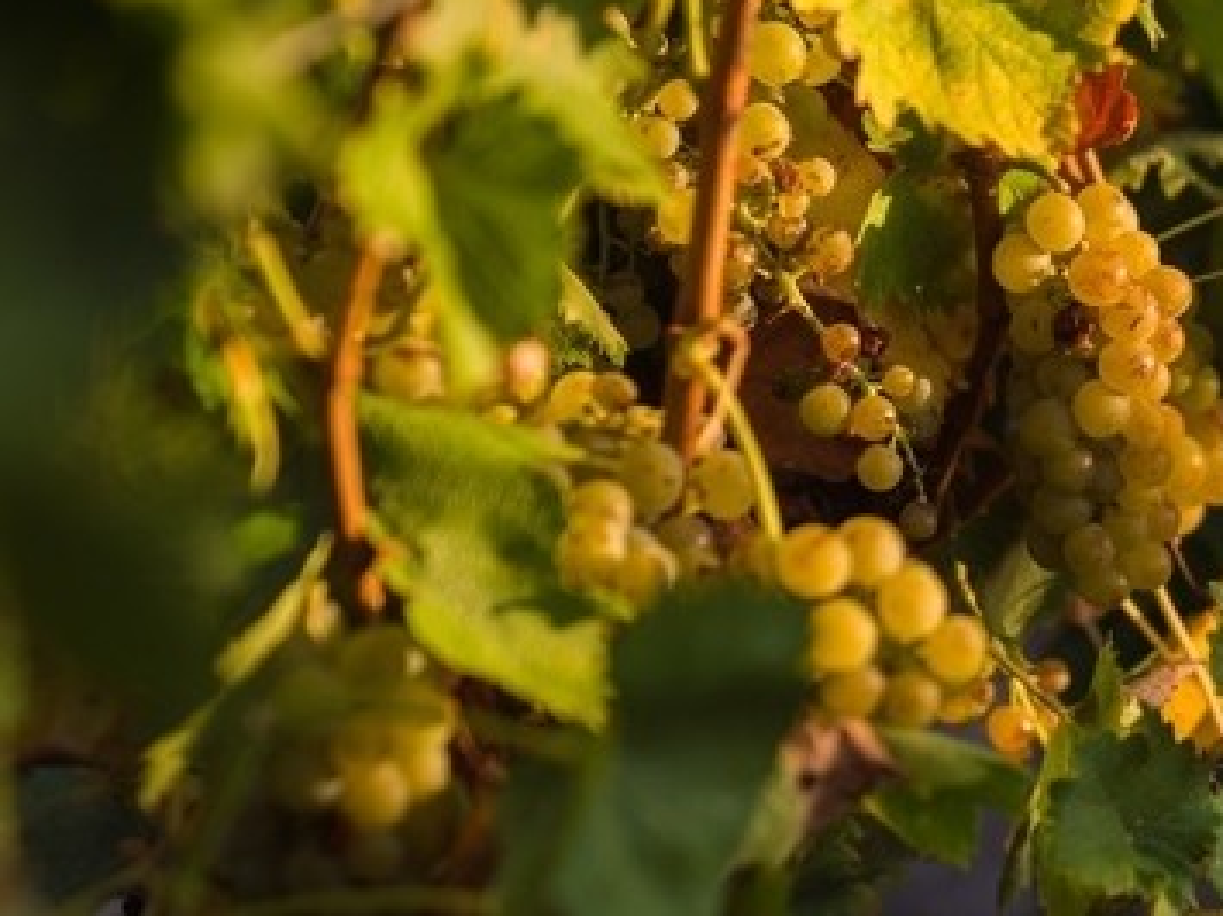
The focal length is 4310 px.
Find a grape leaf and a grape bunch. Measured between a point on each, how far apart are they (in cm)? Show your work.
Grape leaf: at (484, 556), depth ≈ 115.8 cm
Grape bunch: at (1107, 394), depth ≈ 133.3 cm
Difference in the image plane ≈ 17.3 cm
Depth difference = 133.3 − 115.8 = 17.5 cm
Total distance = √(difference in the image plane² + depth difference²) = √(17.3² + 17.5²) = 24.6 cm
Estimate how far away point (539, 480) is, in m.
1.16
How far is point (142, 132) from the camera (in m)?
0.97
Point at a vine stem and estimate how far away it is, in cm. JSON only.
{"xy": [721, 149], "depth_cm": 115.8}
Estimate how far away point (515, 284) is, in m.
1.08
